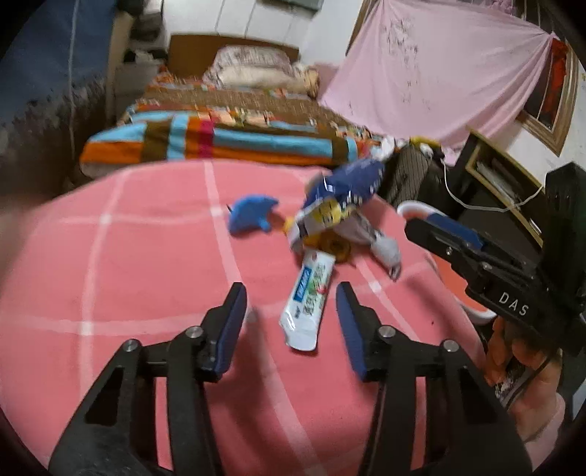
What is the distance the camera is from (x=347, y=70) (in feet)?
4.67

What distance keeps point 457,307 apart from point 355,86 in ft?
5.74

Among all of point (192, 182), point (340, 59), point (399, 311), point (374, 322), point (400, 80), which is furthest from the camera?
point (340, 59)

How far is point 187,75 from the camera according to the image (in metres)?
1.70

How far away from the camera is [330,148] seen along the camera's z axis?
72.3 centimetres

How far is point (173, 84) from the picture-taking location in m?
1.32

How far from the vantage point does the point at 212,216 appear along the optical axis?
0.610ft

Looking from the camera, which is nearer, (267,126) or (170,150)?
(170,150)

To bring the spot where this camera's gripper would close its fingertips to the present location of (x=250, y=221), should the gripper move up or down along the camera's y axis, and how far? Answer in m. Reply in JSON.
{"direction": "up", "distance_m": 0.044}

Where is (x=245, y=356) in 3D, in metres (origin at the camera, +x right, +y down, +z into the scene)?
(-0.023, 0.066, 0.107)

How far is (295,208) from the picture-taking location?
0.21m

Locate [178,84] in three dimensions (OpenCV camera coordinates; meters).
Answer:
(-0.898, -1.213, 1.370)

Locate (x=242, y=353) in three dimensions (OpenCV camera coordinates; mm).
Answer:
(-25, 65, 108)

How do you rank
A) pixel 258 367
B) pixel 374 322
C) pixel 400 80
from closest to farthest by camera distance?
1. pixel 374 322
2. pixel 258 367
3. pixel 400 80

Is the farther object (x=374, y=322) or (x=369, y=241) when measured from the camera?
(x=369, y=241)

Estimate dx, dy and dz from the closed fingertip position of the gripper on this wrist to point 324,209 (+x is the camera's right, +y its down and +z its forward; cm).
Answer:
(2.5, -5.2, 2.7)

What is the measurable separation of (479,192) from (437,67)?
773mm

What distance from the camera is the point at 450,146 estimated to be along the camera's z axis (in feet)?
2.90

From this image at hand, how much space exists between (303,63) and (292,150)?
2122 mm

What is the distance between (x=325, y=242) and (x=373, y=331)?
108 millimetres

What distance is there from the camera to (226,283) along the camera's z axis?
14.1cm

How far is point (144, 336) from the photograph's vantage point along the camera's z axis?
97mm

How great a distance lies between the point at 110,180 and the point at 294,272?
0.751ft

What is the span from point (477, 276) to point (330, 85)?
6.577 ft

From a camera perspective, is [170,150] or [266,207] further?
[170,150]

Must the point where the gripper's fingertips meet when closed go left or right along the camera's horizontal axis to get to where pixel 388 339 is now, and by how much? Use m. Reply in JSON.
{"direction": "right", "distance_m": 0.037}

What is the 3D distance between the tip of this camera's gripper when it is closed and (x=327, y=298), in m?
0.03
